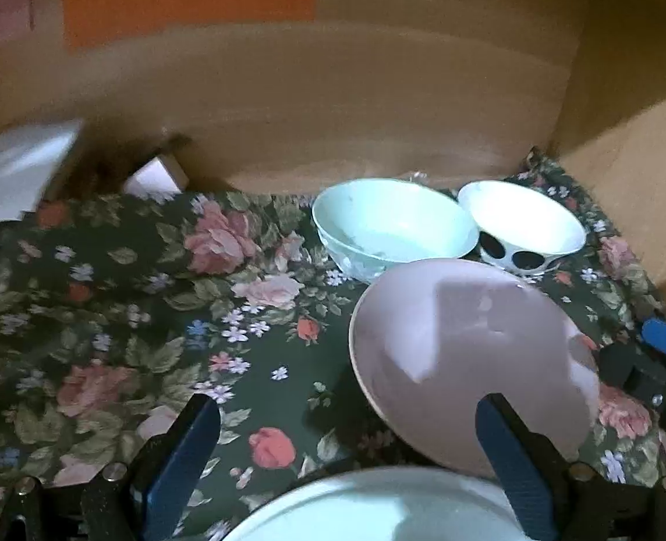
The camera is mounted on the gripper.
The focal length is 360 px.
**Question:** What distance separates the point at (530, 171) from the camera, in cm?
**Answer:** approximately 39.3 cm

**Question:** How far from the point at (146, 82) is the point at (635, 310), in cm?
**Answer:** approximately 52.1 cm

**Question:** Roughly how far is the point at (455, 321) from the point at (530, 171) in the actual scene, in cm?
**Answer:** approximately 27.2 cm

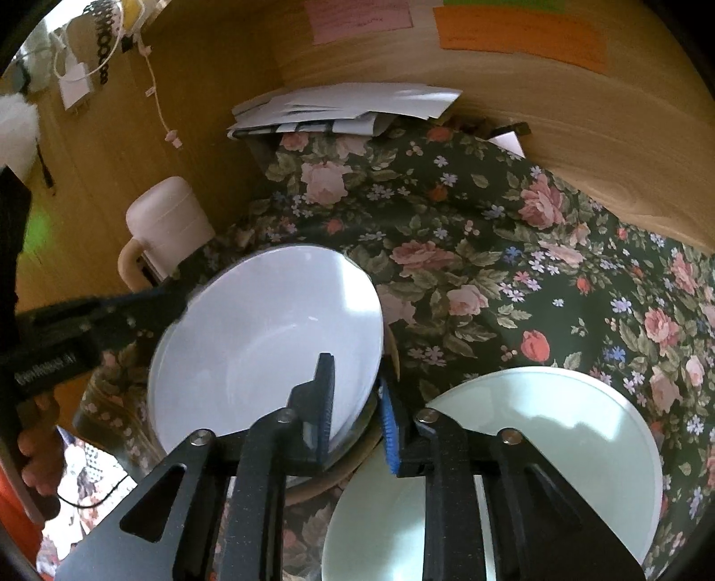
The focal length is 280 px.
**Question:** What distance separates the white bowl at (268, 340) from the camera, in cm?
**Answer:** approximately 17.6 cm

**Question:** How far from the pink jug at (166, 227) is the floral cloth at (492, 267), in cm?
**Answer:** approximately 31.4 cm

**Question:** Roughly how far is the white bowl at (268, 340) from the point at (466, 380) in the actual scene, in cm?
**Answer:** approximately 13.6 cm

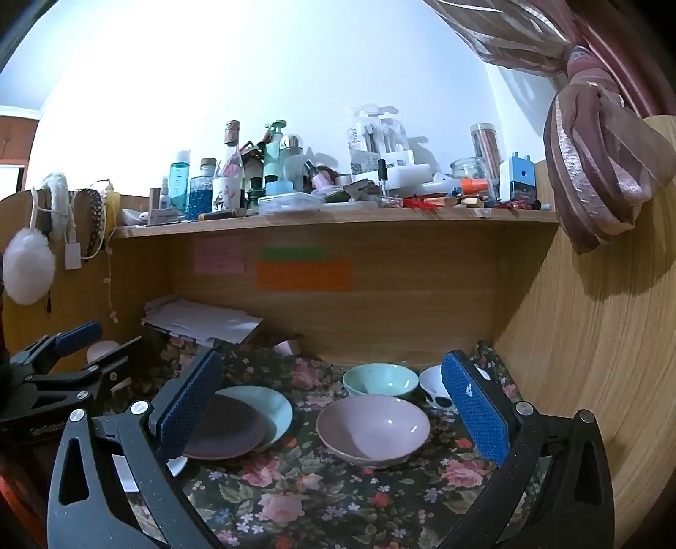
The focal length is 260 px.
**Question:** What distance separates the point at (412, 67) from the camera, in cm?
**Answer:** approximately 44.3 cm

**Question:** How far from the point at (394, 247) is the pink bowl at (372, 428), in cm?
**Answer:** approximately 34.2 cm

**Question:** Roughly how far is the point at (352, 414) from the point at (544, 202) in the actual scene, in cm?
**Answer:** approximately 45.1 cm

